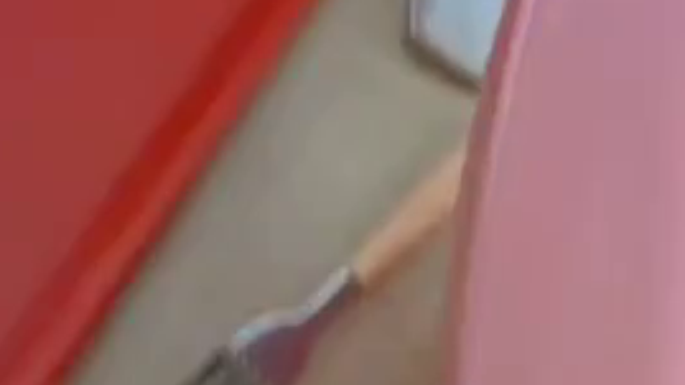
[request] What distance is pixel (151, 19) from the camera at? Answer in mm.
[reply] 321 mm
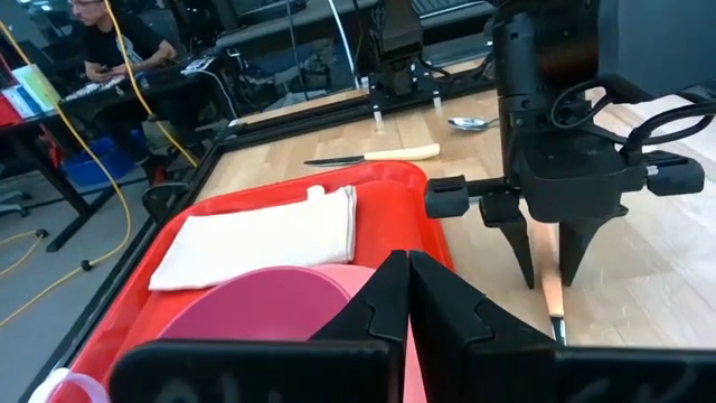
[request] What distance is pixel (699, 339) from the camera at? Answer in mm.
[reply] 245 mm
